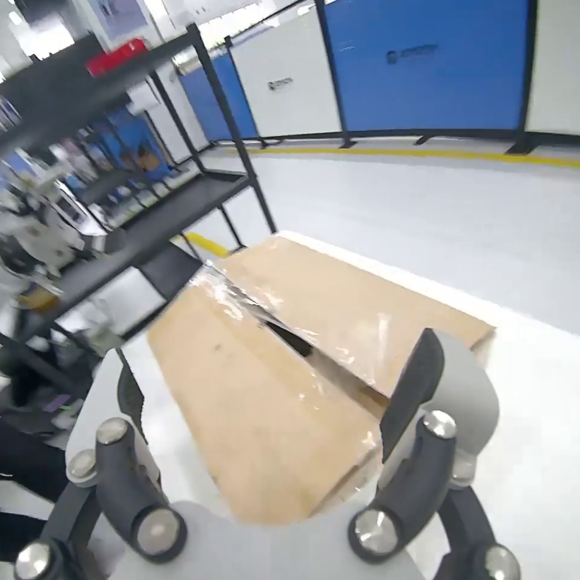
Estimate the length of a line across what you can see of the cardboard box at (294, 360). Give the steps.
Actual span ≈ 23.3 cm
Endpoints: (208, 466), (368, 272)
Span in the image = sqrt((368 - 208)^2 + (466 - 272)^2) = 251 px
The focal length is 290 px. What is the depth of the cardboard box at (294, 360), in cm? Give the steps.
Distance = focal length * actual span / span in the image = 290 * 23.3 / 251 = 26.9 cm
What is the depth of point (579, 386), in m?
0.308
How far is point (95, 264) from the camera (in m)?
0.755
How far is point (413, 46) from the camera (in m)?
1.708
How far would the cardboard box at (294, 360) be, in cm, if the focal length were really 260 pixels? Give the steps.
Distance = focal length * actual span / span in the image = 260 * 23.3 / 251 = 24.1 cm
